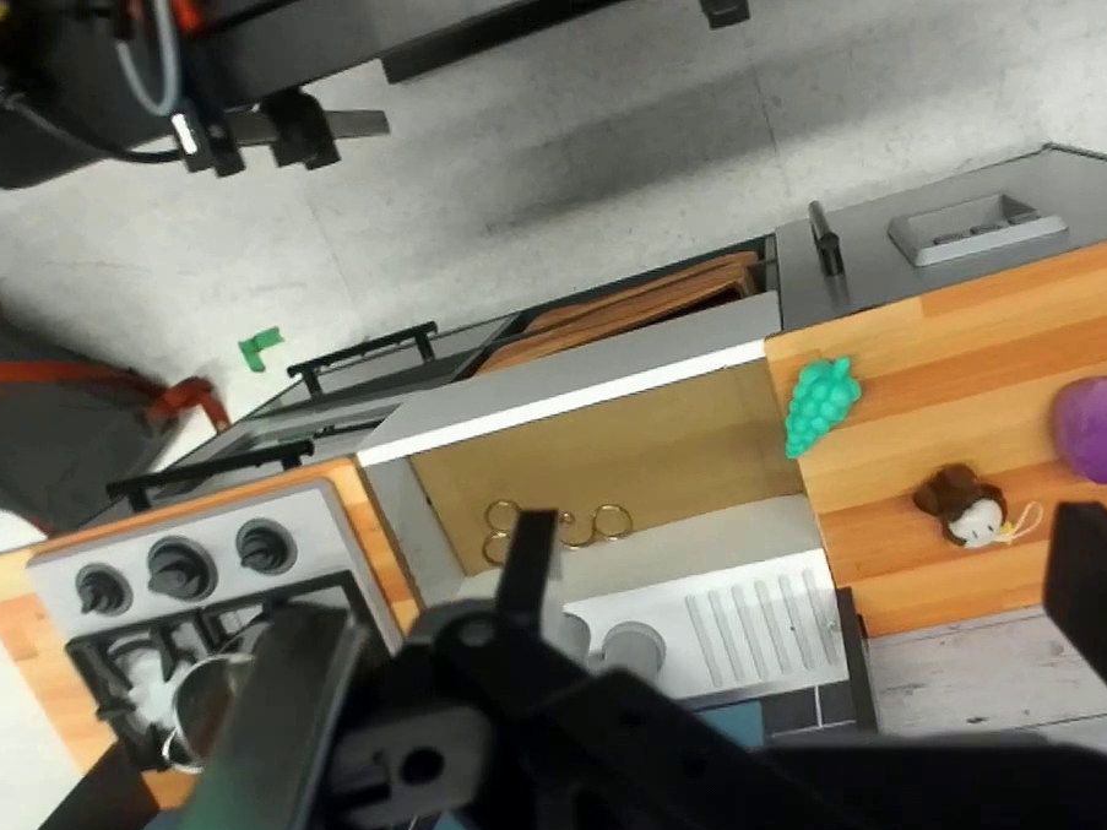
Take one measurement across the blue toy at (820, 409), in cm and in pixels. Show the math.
Real span ≈ 4.0 cm
Edge pixels: (798, 382), (835, 427)
Span in pixels = √((835 - 798)² + (427 - 382)²) = 58 px
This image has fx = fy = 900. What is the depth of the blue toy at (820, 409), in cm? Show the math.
Distance = focal length · real span / span in pixels = 900 · 4.0 / 58 = 62.1 cm
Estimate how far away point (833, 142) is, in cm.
111.0
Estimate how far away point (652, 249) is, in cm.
119.2
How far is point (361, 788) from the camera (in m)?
0.11
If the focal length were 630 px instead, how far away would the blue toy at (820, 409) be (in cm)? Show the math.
Distance = focal length · real span / span in pixels = 630 · 4.0 / 58 = 43.4 cm
